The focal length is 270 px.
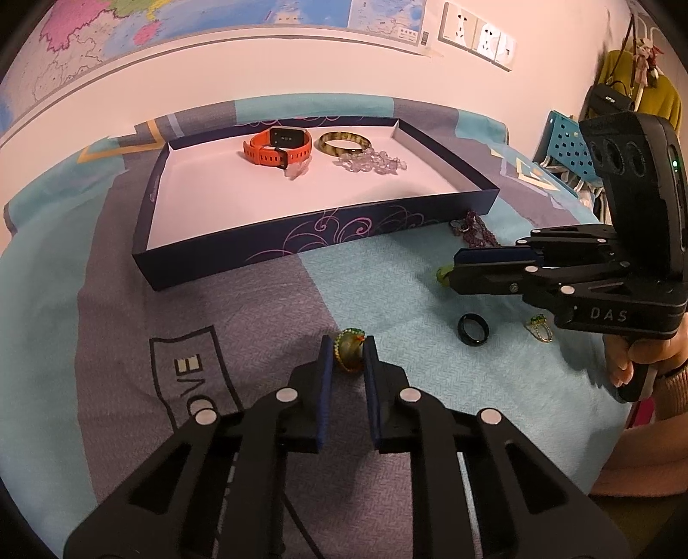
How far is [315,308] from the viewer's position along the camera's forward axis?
0.478ft

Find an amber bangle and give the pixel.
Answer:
(344, 142)

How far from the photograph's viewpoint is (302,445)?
6.7 cm

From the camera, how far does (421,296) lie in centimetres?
16.1

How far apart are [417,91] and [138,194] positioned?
0.463 meters

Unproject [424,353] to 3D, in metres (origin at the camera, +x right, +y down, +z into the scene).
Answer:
(0.042, 0.041, 0.135)

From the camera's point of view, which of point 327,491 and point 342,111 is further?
point 342,111

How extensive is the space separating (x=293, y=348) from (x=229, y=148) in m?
0.240

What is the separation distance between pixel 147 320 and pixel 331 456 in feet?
0.407

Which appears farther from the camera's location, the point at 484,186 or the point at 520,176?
the point at 520,176

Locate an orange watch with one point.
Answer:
(277, 146)

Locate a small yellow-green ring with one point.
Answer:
[351,355]

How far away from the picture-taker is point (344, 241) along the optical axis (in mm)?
181

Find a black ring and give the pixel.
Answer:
[473, 329]

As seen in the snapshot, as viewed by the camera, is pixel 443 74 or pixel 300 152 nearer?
pixel 300 152

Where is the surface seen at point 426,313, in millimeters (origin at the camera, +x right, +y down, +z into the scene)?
(49, 21, 153)

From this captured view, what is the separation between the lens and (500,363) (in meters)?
0.135

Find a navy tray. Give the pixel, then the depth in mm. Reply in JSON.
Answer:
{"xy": [301, 245], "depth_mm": 166}

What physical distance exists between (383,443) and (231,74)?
15.82 inches

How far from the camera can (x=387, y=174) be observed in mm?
254

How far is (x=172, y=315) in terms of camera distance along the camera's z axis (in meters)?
0.127

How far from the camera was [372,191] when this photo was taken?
229 mm
